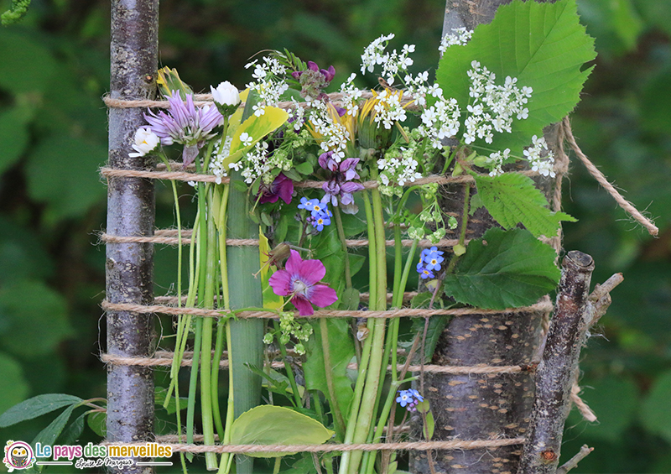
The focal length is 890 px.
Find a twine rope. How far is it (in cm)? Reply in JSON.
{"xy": [323, 314], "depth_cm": 38.6}
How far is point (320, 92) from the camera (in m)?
0.382
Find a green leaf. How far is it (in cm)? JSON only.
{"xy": [503, 271], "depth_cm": 39.3}
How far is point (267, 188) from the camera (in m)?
0.380
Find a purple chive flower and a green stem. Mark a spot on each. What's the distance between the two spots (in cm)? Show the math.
Purple chive flower: at (184, 125), depth ≈ 37.7 cm
Green stem: at (330, 378), depth ≈ 39.0 cm
Gap in the image plane ≈ 12.6 cm
Depth gap = 39.0 - 37.7 = 1.3 cm
Total distance = sqrt(gap in the image plane^2 + depth gap^2) = sqrt(12.6^2 + 1.3^2) = 12.7 cm
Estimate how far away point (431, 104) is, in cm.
38.4
